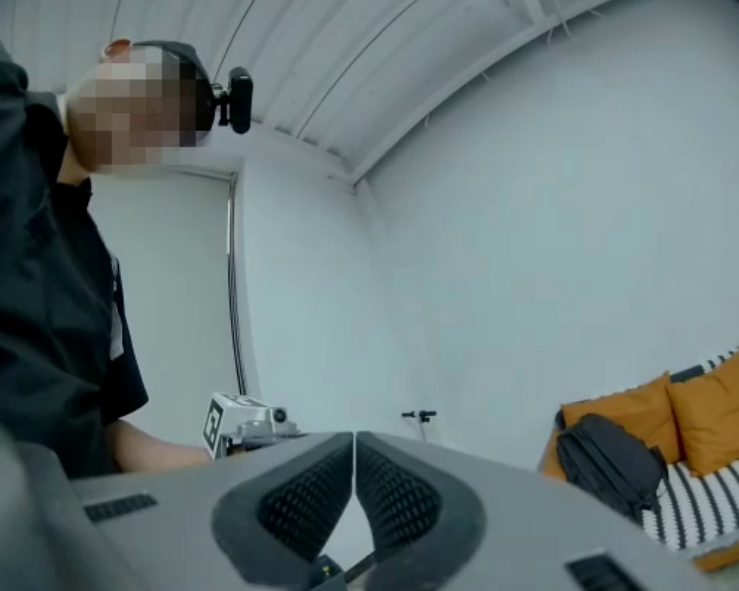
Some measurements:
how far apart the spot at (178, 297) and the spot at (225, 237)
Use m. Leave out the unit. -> 0.460
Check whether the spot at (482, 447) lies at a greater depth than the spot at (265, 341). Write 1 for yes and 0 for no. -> 1
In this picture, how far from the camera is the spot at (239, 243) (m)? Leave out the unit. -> 1.042
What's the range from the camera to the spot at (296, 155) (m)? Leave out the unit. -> 1.438
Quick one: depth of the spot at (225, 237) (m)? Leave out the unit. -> 1.138
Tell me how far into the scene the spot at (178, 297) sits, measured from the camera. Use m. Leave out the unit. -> 0.844
